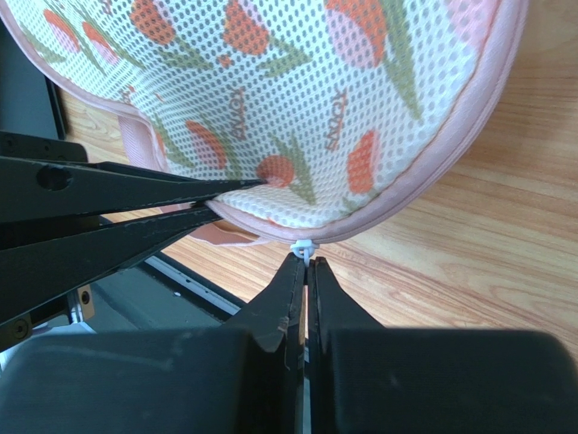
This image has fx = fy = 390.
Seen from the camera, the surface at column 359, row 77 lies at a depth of 131 millimetres.
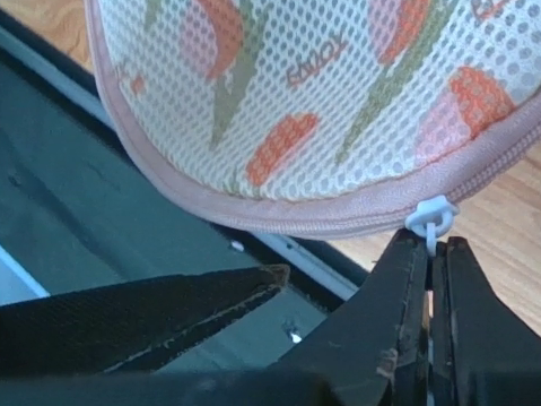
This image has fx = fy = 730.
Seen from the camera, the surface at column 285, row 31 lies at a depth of 176 millimetres.
